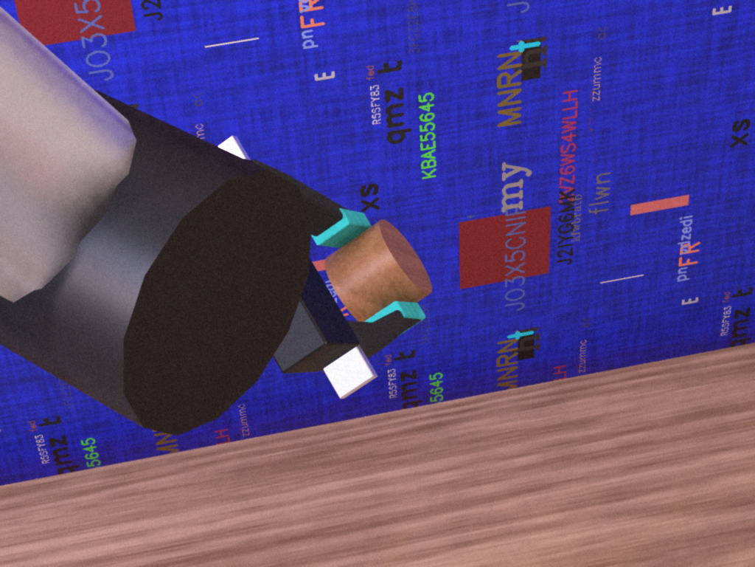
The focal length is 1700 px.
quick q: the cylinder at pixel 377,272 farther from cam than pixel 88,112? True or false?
True

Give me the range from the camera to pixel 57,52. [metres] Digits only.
1.010

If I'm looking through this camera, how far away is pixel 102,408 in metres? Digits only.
1.219

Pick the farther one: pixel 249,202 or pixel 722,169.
pixel 722,169

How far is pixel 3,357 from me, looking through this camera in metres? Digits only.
1.166

